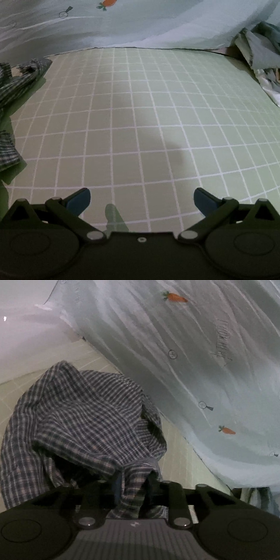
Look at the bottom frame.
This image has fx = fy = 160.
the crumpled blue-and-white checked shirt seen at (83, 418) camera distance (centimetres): 25.4
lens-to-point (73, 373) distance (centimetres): 28.4
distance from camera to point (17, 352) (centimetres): 24.6
